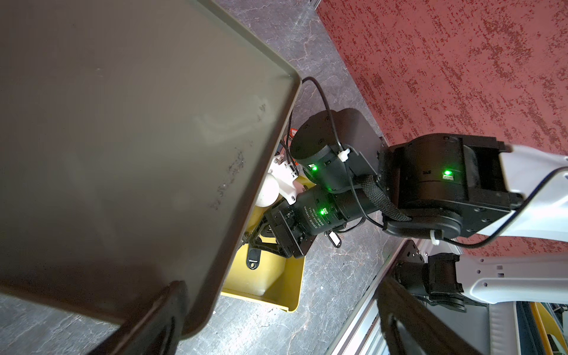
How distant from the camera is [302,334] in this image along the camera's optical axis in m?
0.337

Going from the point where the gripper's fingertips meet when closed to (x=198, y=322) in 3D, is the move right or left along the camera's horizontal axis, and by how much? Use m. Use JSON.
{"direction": "left", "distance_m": 0.041}

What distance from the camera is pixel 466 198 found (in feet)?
0.499

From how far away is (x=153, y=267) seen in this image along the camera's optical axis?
3.97 inches

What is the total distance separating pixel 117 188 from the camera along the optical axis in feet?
0.340

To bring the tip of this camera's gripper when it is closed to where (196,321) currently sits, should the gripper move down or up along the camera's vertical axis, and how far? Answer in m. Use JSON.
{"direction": "down", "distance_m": 0.017}

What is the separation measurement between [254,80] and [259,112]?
0.093ft

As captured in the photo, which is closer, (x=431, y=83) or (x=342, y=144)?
(x=342, y=144)

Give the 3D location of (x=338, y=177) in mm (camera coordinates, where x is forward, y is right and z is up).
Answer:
(187, 54, -1)

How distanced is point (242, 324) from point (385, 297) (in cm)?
28.1

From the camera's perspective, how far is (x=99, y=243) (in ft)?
0.309

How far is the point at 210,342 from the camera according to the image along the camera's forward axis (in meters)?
0.274

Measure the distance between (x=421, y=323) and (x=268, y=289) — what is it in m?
0.299

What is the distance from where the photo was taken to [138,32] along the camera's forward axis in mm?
132

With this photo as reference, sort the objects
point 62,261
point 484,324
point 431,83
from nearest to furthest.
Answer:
point 62,261
point 431,83
point 484,324

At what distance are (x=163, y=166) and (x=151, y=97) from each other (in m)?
0.043

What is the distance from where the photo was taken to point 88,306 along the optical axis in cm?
8.6

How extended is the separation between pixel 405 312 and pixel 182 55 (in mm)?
187

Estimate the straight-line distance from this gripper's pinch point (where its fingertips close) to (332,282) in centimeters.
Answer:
34.6

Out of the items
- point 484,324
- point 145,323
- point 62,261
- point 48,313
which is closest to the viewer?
point 145,323

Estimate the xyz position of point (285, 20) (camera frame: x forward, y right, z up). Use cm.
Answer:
(55.2, 0.9, 40.3)

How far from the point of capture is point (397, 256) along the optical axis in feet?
1.643

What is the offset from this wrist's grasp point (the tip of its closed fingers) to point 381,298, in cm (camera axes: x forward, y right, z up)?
(-0.1, 4.7, -0.4)

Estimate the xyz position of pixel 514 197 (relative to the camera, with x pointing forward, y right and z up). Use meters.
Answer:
(0.150, 0.175, -0.015)

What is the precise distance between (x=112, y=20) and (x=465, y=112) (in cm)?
70.9

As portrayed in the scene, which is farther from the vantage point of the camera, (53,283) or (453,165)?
(453,165)

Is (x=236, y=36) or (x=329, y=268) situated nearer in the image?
(x=236, y=36)
